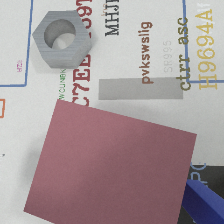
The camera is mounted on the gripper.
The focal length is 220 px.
How far is the nut from my fingertips, in millimetres? -> Approx. 103 mm.
